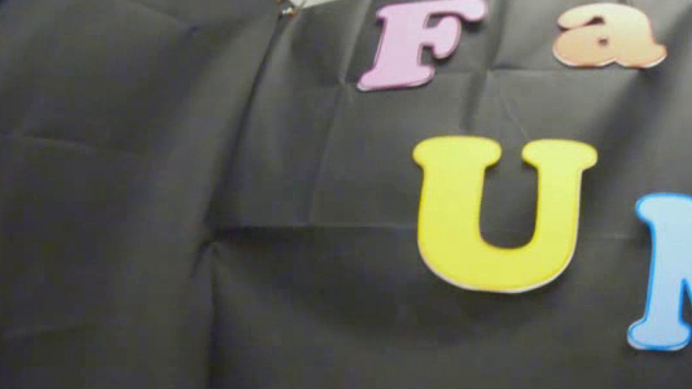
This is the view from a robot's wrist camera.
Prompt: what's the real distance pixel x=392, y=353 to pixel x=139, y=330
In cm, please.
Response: 56.9 centimetres.

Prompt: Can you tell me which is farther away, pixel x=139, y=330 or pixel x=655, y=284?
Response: Pixel x=139, y=330.

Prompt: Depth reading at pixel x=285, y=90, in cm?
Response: 112.4 centimetres.

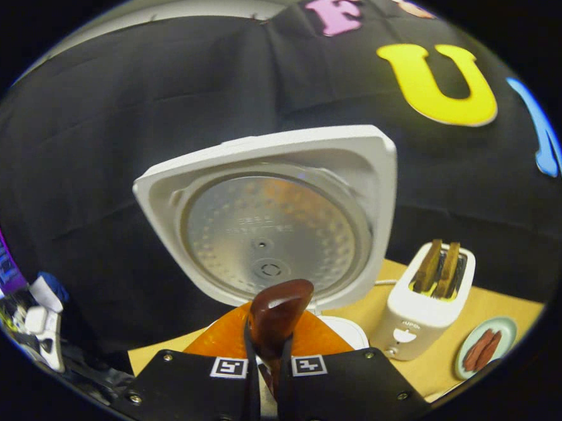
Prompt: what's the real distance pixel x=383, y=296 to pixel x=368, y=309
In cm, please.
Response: 5.8 centimetres.

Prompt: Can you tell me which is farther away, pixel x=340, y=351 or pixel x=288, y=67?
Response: Pixel x=288, y=67.

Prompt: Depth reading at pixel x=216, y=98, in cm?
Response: 58.8 centimetres.

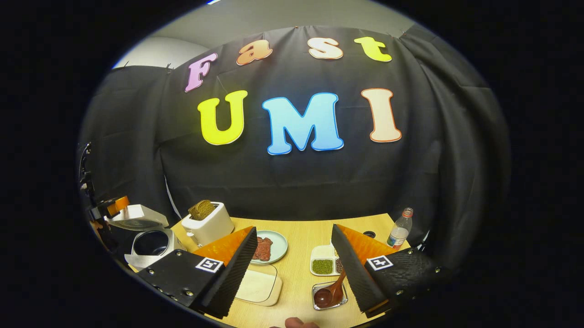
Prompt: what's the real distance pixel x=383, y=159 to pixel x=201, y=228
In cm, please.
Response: 80.2 centimetres.

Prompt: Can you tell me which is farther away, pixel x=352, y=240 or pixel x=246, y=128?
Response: Pixel x=246, y=128.

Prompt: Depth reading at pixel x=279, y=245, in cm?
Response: 47.0 centimetres.

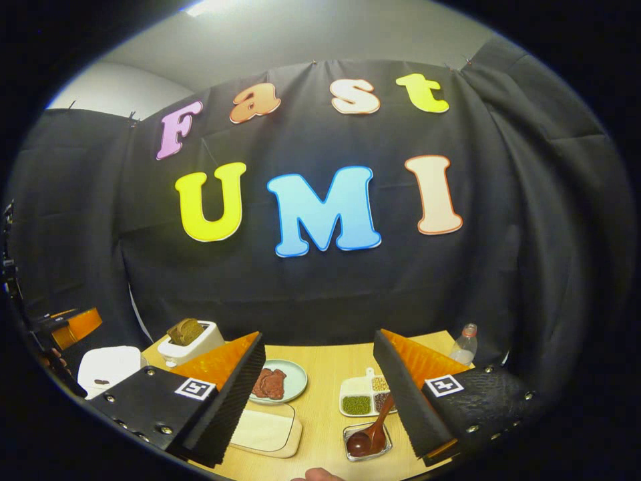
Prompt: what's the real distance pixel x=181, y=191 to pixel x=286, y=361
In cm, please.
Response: 76.7 centimetres.

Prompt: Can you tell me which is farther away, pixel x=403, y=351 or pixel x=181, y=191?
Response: Pixel x=181, y=191.

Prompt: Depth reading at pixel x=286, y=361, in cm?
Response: 52.8 centimetres.

